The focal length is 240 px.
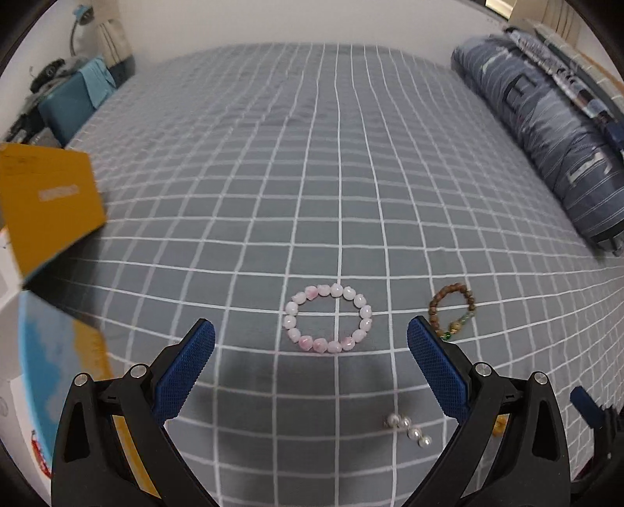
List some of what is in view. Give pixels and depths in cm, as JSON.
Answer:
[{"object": "grey bedsheet", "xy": [339, 164], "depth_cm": 33.3}]

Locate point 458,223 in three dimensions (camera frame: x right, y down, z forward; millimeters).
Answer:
(201, -44, 278)

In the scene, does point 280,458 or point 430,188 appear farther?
point 430,188

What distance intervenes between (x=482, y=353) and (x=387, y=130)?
416mm

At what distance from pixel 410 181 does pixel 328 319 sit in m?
0.241

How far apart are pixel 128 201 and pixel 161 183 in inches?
2.41

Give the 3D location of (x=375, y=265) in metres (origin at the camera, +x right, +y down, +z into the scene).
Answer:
(0.067, 0.009, 0.239)

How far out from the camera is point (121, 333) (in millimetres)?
181

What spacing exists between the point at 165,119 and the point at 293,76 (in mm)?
370

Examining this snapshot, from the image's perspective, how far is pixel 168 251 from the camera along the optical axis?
0.784 ft

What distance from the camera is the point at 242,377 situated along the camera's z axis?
0.573 ft

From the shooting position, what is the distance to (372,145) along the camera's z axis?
14.62 inches

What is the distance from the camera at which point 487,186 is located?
0.335m

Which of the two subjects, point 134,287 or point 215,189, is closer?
point 134,287

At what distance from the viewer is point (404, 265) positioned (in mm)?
239

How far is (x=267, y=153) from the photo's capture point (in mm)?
344

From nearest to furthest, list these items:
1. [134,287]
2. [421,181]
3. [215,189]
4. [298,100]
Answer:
1. [134,287]
2. [215,189]
3. [421,181]
4. [298,100]

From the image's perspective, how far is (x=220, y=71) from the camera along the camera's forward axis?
1.826ft
